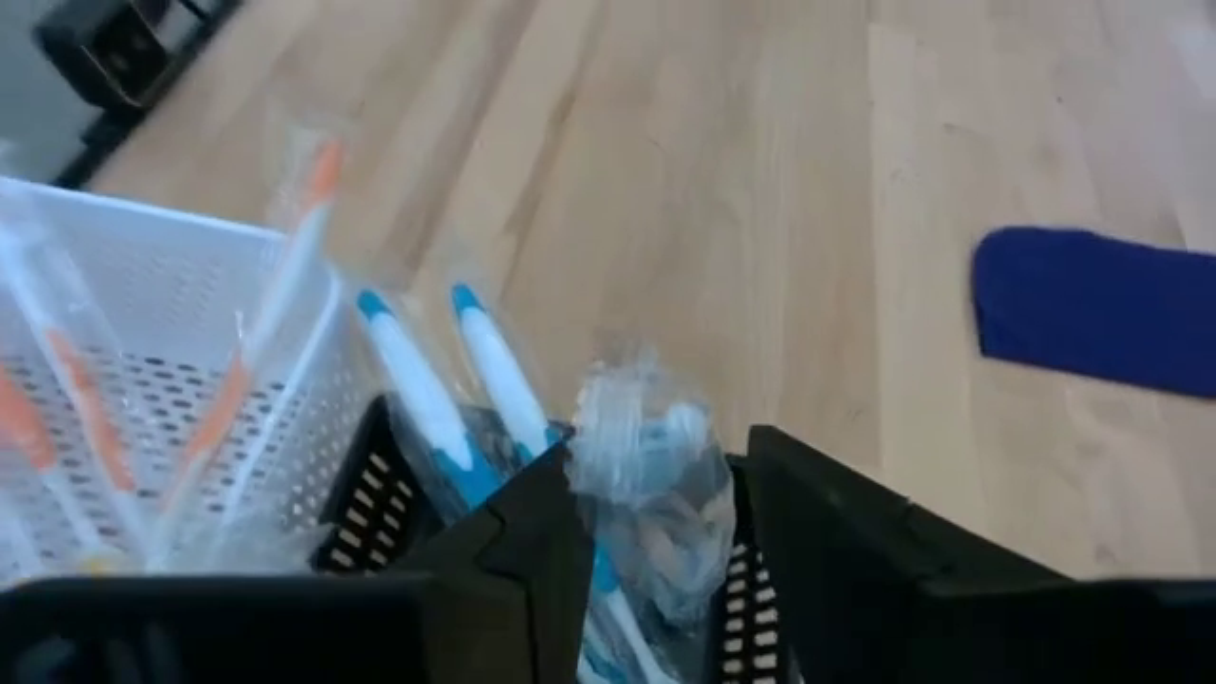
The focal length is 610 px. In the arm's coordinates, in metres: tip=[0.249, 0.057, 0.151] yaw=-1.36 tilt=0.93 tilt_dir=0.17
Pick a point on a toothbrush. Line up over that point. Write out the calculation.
Toothbrush: pixel (513, 398)
Spot straight below the gripper: (619, 603)
Offset right in the picture: about -0.039 m
Offset up in the picture: about 0.054 m
Picture right, in the arm's axes = (cos(yaw), sin(yaw)) = (cos(-1.36), sin(-1.36)) = (0.209, -0.978)
Picture up, in the arm's axes = (-sin(yaw), cos(yaw)) = (0.978, 0.209)
Move = offset right * picture right + offset up * picture up = -0.039 * (0.209, -0.978) + 0.054 * (0.978, 0.209) = (0.045, 0.049) m
Goal = tip + move = (0.249, 0.057) + (0.045, 0.049) = (0.294, 0.106) m
Length of the move = sqrt(0.045^2 + 0.049^2) = 0.067 m
Lined up before the move (within 0.02 m)? 0.067 >= 0.02, so no
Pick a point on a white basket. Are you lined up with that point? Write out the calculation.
White basket: pixel (175, 266)
Spot straight below the gripper: (619, 603)
Offset right in the picture: about -0.169 m
Offset up in the picture: about 0.103 m
Picture right, in the arm's axes = (cos(yaw), sin(yaw)) = (cos(-1.36), sin(-1.36)) = (0.209, -0.978)
Picture up, in the arm's axes = (-sin(yaw), cos(yaw)) = (0.978, 0.209)
Move = offset right * picture right + offset up * picture up = -0.169 * (0.209, -0.978) + 0.103 * (0.978, 0.209) = (0.065, 0.187) m
Goal = tip + move = (0.249, 0.057) + (0.065, 0.187) = (0.314, 0.244) m
Length of the move = sqrt(0.065^2 + 0.187^2) = 0.198 m
Lined up (within 0.02 m)? 0.198 >= 0.02, so no
